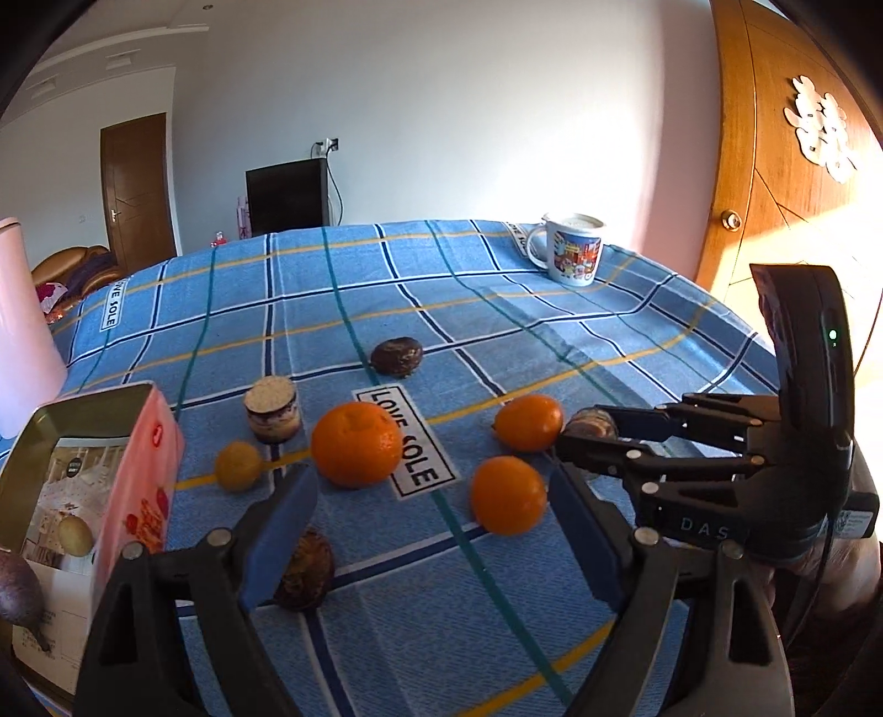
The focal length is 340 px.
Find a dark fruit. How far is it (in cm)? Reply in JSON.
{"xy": [397, 357], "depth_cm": 23.8}
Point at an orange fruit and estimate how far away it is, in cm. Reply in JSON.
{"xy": [357, 444], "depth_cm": 15.5}
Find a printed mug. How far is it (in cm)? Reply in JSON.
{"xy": [574, 237], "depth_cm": 40.9}
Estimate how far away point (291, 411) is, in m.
0.187
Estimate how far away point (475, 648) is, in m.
0.103
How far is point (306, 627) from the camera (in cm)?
10.4
